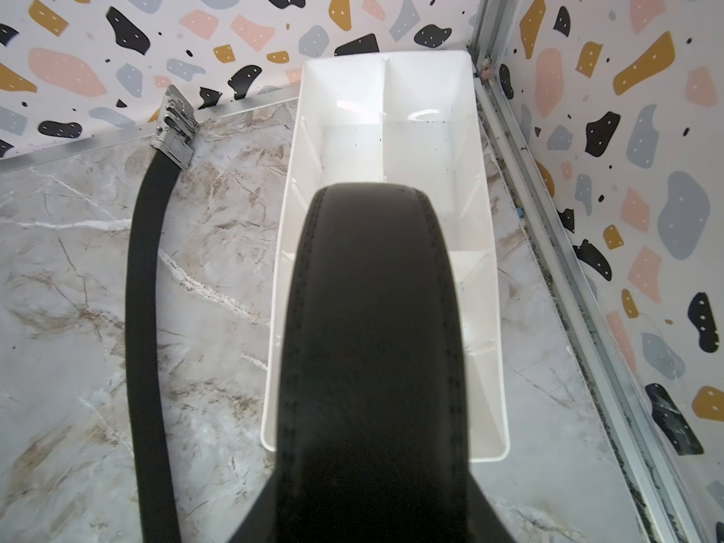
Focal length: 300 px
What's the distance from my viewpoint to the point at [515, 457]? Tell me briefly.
Maybe 0.248 m.
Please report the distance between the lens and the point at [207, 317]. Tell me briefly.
It's roughly 0.311 m from the lens.
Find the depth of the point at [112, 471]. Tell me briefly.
I'd say 0.277 m.
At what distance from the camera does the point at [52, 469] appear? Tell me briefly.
0.283 m from the camera.
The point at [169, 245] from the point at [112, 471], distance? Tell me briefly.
About 0.203 m apart.
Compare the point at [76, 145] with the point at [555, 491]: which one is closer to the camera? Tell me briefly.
The nearer one is the point at [555, 491].
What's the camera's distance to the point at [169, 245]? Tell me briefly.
Around 0.341 m.
